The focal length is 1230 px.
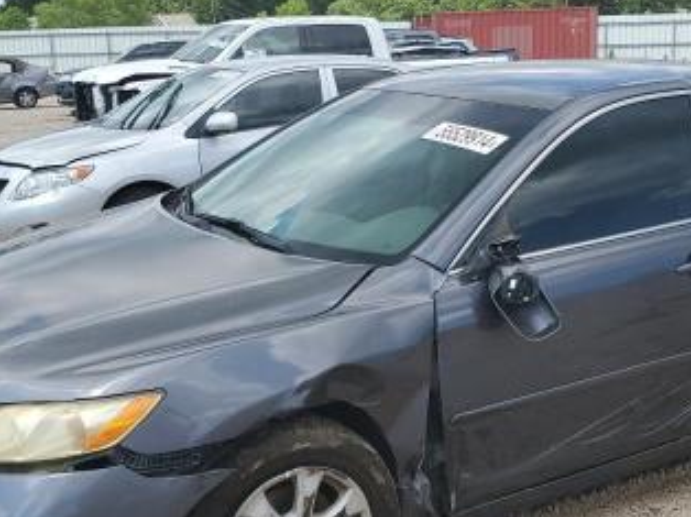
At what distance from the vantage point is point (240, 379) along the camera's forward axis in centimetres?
331

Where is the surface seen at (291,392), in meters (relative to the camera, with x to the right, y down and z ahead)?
(-0.15, 0.37, 3.36)

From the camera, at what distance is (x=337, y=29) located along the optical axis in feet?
57.0

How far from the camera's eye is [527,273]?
3774mm

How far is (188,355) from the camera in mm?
3307

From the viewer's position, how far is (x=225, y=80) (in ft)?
32.8

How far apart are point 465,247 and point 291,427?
0.82 meters

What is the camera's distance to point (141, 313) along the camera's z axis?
139 inches

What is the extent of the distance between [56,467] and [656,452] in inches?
84.7

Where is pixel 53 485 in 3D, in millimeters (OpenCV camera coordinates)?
(-733, 572, 3106)

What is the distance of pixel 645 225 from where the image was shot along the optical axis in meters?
4.19

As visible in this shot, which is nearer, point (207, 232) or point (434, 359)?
point (434, 359)

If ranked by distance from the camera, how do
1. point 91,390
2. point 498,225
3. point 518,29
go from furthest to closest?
point 518,29, point 498,225, point 91,390

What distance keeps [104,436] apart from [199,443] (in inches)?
9.6

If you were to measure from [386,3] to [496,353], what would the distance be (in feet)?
235

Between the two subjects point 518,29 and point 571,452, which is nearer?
point 571,452

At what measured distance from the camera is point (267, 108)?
9869mm

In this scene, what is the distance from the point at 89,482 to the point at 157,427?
8.6 inches

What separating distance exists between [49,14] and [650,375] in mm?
68060

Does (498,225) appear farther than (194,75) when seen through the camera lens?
No

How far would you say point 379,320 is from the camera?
140 inches

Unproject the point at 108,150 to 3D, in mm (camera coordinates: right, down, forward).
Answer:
(-1731, -786, 9174)

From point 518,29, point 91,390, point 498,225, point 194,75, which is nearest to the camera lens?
point 91,390
